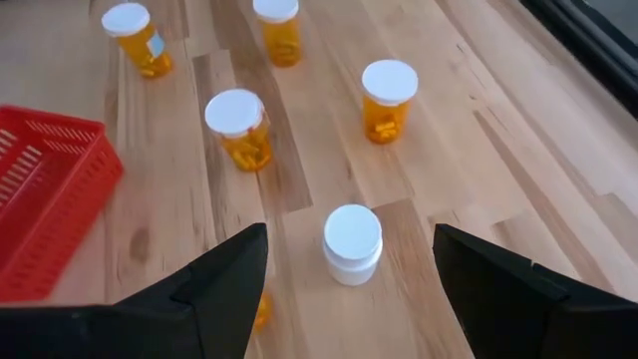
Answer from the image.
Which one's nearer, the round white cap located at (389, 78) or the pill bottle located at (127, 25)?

The round white cap.

